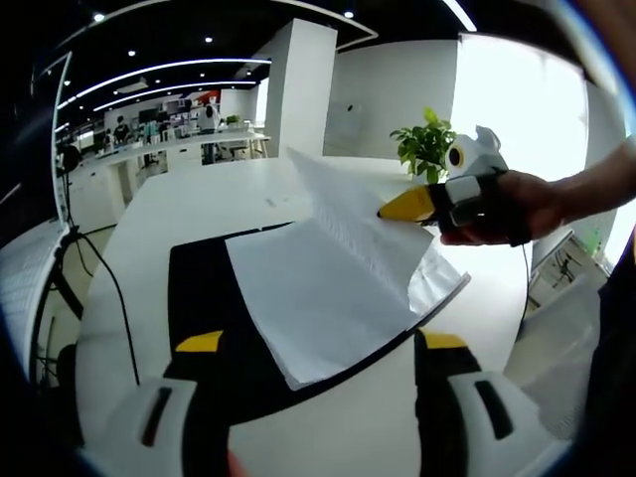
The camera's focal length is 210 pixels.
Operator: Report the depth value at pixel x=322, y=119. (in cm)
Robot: About 277.5 cm.
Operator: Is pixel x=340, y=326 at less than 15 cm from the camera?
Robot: no
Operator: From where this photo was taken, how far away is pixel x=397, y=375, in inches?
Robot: 7.2 in.
